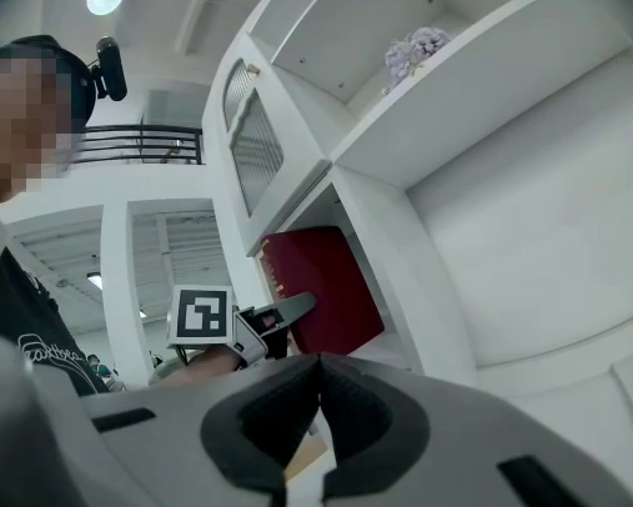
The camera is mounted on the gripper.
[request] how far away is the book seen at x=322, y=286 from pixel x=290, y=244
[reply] 3.4 in
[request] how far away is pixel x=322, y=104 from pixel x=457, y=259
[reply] 16.1 in
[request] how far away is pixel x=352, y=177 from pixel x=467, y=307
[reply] 13.4 in
